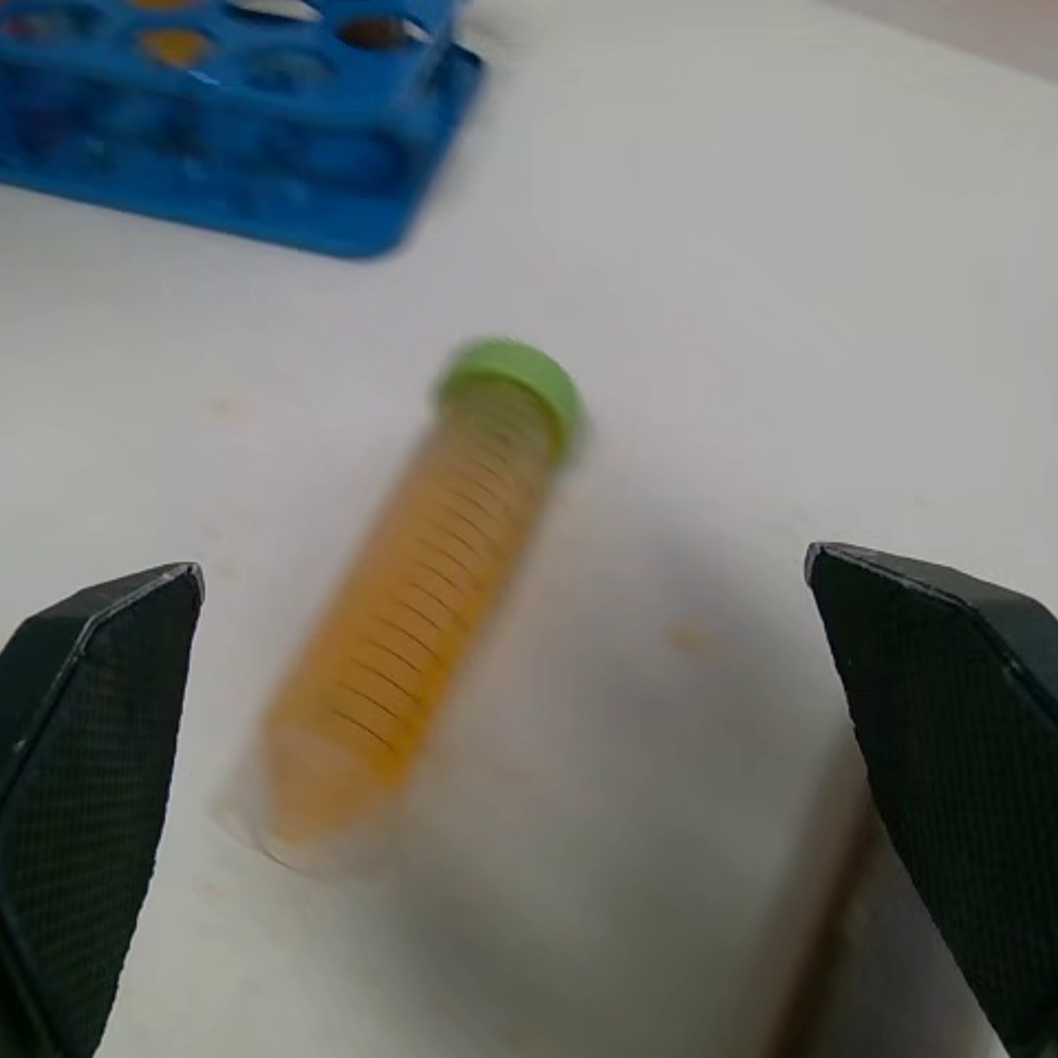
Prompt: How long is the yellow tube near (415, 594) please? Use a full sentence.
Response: The longest measurement of the yellow tube near (415, 594) is around 4.5 inches.

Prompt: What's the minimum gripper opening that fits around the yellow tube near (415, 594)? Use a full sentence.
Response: For the yellow tube near (415, 594), the width is 1.2 inches.

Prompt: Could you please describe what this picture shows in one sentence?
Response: A capped plastic tube of orange-yellow liquid with dark graduation lines lies on a white surface between two dark gripper fingers, with part of a blue rack at the top left.

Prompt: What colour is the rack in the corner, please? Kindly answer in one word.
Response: Blue

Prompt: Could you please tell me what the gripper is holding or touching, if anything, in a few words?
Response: Nothing; the gripper is open.

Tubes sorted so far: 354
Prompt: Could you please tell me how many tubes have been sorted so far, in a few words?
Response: 354 tubes

